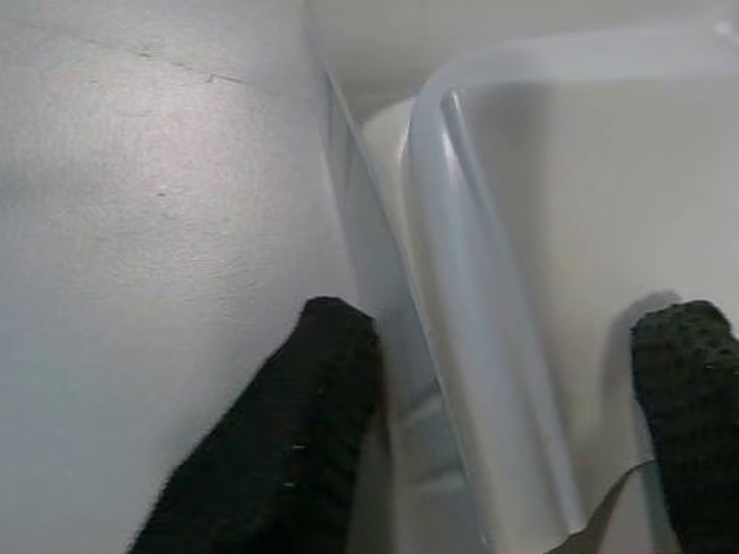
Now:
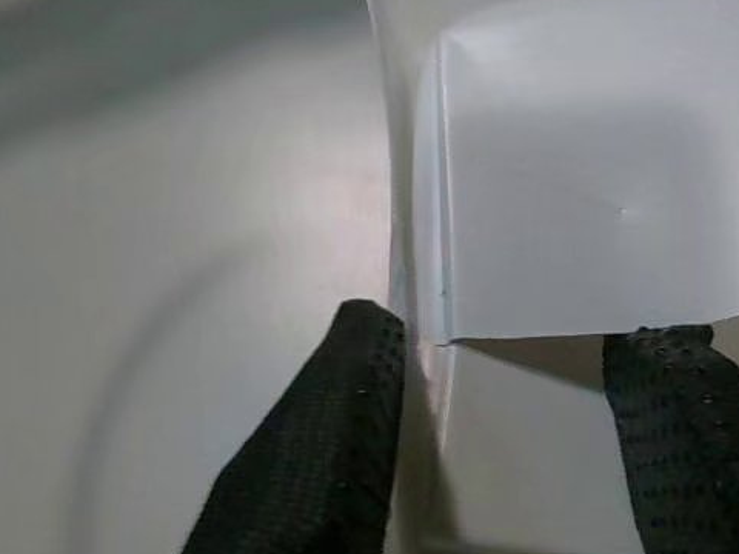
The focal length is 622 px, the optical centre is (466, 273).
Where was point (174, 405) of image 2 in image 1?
out of view
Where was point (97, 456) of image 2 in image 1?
out of view
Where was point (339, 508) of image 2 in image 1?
on the gripper
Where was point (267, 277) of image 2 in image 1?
out of view
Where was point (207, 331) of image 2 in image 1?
out of view
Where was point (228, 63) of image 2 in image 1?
out of view
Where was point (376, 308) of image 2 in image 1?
on the gripper
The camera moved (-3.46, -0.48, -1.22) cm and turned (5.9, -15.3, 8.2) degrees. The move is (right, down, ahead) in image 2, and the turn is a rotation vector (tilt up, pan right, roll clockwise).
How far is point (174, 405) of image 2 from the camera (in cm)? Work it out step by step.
Same point in image 1: out of view, so can't triangulate
Depth by eye ≈ 12.5 cm
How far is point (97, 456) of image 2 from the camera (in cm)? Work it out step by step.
Same point in image 1: out of view, so can't triangulate
Depth by eye ≈ 12.3 cm
